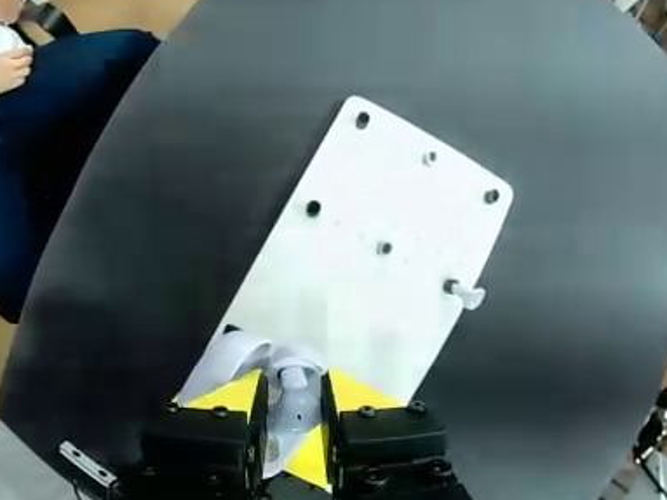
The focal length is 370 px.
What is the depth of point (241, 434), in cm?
8.2
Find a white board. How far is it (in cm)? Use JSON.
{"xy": [324, 288], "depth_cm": 27.1}
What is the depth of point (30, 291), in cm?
28.8
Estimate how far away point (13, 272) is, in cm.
54.0
